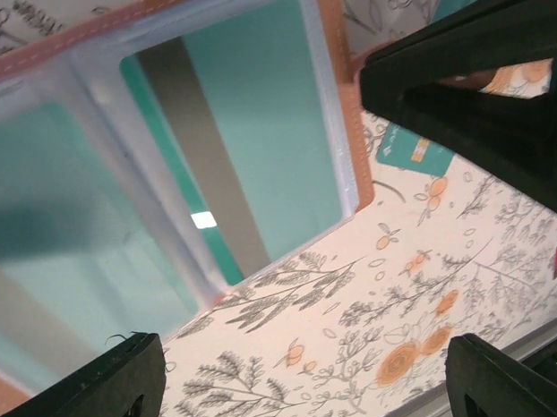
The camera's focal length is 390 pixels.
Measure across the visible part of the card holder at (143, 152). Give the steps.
True span ≈ 10.1 cm
Opposite edges: (76, 27), (192, 318)
Span in the image = √((192 − 76)² + (318 − 27)²) = 313 px
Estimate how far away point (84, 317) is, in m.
0.12
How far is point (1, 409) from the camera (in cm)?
12.7
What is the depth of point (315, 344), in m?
0.21
